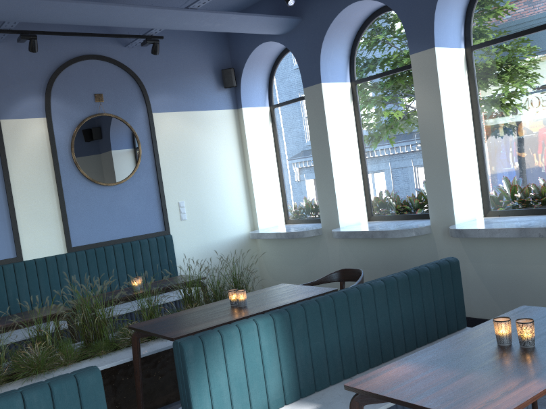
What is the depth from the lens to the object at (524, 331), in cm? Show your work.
Edge pixels: (524, 318), (528, 348)
True size across the view: about 13.7 cm
Size in pixels = sqrt((528 - 524)^2 + (348 - 318)^2) = 30 px
Focal length: about 600 px
Depth = focal length * true size / size in pixels = 600 * 13.7 / 30 = 274.0 cm
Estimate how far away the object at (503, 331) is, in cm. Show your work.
Edge pixels: (502, 316), (504, 346)
True size across the view: about 13.9 cm
Size in pixels = sqrt((504 - 502)^2 + (346 - 316)^2) = 30 px
Depth = focal length * true size / size in pixels = 600 * 13.9 / 30 = 278.0 cm
